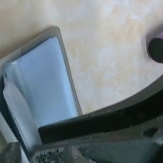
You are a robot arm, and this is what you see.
Does point (43, 108) appear closer to the camera than point (51, 143) in this picture?
(A) No (B) Yes
-> (A) No
Next, the distance between the raised sleeve at (17, 109) and point (52, 78).
(A) 14 cm (B) 9 cm
-> (B) 9 cm
Range to point (125, 71)?
(A) 66 cm (B) 110 cm (C) 39 cm (D) 184 cm
-> (C) 39 cm
Say the depth of point (114, 146).
(A) 20 cm (B) 30 cm (C) 45 cm (D) 13 cm
-> (A) 20 cm
